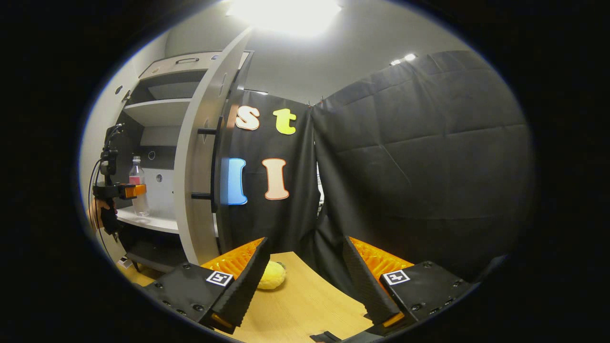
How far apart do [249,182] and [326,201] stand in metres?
0.530

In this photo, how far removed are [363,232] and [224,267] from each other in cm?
78.0

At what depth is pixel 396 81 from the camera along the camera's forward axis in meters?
0.561

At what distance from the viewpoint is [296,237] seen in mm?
965

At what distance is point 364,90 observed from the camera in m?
0.762

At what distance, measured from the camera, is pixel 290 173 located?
3.434 feet

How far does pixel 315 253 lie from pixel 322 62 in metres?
2.248

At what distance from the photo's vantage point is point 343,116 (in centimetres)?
90.7

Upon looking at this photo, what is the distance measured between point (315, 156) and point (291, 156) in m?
0.191

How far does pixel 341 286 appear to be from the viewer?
0.676 m

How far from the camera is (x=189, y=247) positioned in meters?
0.119

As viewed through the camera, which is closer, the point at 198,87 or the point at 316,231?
the point at 198,87

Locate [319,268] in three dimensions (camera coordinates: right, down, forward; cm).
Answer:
(10.6, 76.7, 88.3)

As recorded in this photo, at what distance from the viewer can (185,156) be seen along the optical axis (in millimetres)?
128

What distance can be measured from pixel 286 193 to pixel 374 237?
0.629m

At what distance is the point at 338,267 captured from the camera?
780 mm

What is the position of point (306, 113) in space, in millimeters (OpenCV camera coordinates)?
(12, -608, 1230)

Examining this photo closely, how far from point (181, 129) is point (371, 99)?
2.990 ft

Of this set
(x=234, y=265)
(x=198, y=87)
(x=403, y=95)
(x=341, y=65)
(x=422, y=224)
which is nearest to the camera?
(x=234, y=265)

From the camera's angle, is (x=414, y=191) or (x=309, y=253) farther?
(x=309, y=253)

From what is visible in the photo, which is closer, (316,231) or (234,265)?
(234,265)

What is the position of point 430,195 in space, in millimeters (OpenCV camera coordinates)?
(500, 95, 443)

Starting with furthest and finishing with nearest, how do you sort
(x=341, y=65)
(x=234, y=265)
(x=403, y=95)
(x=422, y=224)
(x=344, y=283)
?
(x=341, y=65), (x=344, y=283), (x=403, y=95), (x=422, y=224), (x=234, y=265)
